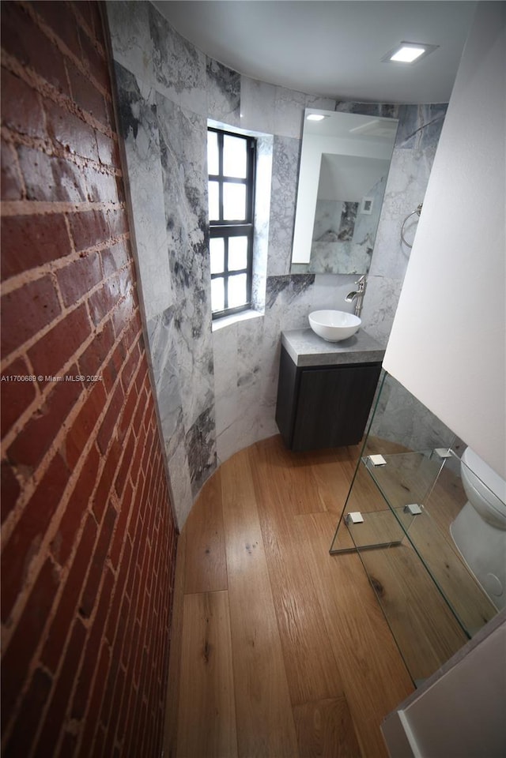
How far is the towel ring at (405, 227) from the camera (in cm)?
187.6
